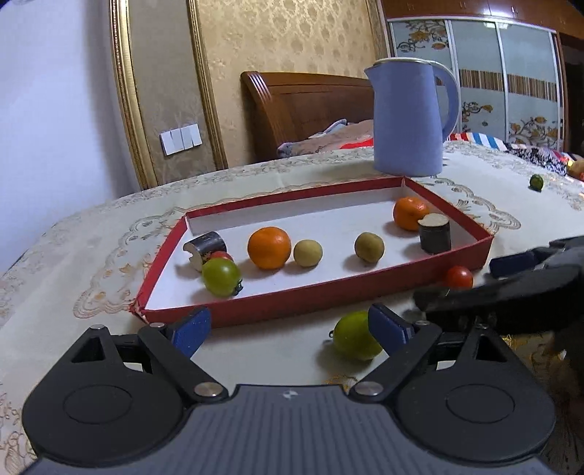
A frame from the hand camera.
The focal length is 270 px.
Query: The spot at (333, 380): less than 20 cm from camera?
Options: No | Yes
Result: Yes
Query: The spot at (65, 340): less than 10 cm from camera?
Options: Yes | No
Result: No
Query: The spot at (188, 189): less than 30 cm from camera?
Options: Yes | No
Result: No
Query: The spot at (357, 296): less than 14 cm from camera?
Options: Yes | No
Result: No
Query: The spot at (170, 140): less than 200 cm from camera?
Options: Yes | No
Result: Yes
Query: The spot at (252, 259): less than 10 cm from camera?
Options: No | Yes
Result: No
